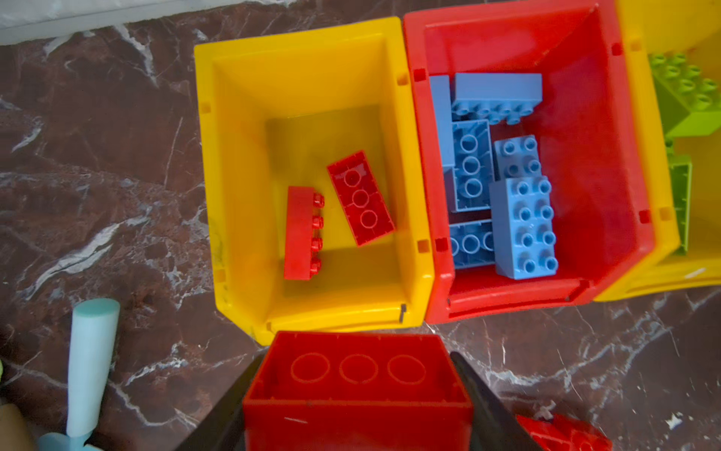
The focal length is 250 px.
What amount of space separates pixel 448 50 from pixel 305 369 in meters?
0.184

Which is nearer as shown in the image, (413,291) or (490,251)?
(413,291)

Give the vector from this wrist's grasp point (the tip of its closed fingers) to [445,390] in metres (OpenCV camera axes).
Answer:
(0.026, -0.003, -0.018)

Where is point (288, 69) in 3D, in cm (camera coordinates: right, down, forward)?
(-4.4, -9.0, 15.8)

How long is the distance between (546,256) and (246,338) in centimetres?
23.7

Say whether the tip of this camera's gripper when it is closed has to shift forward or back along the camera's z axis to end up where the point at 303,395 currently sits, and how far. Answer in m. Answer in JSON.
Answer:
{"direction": "back", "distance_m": 0.021}

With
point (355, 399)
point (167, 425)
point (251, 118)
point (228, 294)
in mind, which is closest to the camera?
point (355, 399)

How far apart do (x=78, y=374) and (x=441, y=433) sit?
271 mm

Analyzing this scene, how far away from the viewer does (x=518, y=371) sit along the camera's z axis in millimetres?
211

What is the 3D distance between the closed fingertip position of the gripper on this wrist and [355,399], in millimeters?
22

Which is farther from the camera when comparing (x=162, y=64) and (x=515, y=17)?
(x=162, y=64)

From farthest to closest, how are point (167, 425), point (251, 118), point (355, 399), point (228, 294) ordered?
point (167, 425)
point (251, 118)
point (228, 294)
point (355, 399)

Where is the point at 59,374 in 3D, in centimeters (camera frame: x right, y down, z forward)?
(-25.7, 12.1, 21.6)

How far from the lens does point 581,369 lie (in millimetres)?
211

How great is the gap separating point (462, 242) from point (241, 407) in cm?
16.7

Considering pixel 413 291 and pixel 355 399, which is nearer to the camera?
pixel 355 399

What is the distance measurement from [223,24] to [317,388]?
0.923ft

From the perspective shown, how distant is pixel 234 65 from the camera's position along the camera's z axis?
5.86 inches

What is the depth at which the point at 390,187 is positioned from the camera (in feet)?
0.651

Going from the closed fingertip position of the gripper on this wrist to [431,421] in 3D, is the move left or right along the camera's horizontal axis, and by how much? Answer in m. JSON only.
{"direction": "right", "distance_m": 0.019}

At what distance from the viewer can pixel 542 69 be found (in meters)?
0.188

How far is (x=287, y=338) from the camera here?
0.090 meters

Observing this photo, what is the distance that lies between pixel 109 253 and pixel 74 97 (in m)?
0.134

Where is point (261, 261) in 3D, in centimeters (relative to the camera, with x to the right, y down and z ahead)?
(-6.8, 2.4, 17.7)

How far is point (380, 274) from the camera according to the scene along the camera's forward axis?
0.694ft

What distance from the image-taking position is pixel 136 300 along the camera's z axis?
0.218m

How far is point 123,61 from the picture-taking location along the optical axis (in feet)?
0.739
